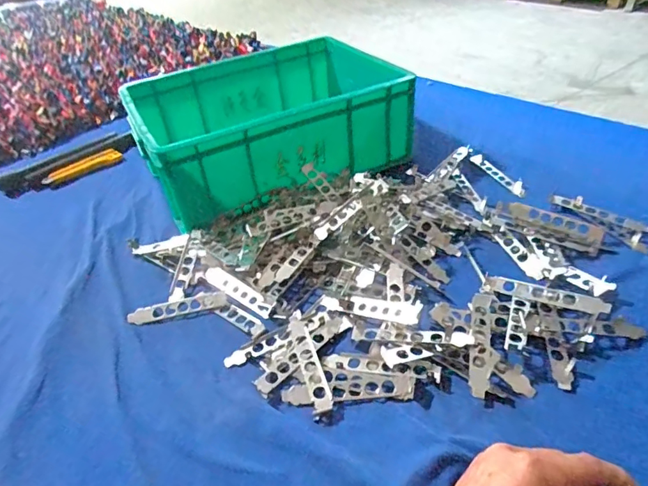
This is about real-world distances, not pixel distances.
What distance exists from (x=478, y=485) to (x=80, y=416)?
38.0cm

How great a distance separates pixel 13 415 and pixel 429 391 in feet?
1.365

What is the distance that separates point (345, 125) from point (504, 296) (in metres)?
0.344

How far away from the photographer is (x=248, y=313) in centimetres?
55.0

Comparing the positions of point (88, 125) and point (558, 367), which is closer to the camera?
point (558, 367)

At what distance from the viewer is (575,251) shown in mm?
569

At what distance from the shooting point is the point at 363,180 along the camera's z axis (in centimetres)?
64.1

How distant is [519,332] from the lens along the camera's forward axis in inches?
18.42

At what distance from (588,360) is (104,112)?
107.8cm

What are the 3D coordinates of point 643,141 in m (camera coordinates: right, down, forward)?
(0.548, -0.174, 0.811)

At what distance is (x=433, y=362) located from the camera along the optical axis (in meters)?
0.459

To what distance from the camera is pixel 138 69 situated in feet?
4.161

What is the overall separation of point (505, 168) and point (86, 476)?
2.222ft

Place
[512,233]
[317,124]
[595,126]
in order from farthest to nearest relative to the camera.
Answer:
1. [595,126]
2. [317,124]
3. [512,233]

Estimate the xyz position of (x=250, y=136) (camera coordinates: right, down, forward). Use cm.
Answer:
(-9.9, -14.5, 64.3)

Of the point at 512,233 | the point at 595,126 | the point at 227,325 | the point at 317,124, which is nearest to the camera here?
the point at 227,325

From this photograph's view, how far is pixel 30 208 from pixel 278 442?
65.2 cm

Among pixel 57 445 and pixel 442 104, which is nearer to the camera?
pixel 57 445

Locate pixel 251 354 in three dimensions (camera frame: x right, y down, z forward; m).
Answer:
(-0.077, 0.118, 0.501)

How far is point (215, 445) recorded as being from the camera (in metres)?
0.431

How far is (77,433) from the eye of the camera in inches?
18.08

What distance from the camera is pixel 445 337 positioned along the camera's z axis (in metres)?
0.473

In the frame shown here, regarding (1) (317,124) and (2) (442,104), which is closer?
(1) (317,124)
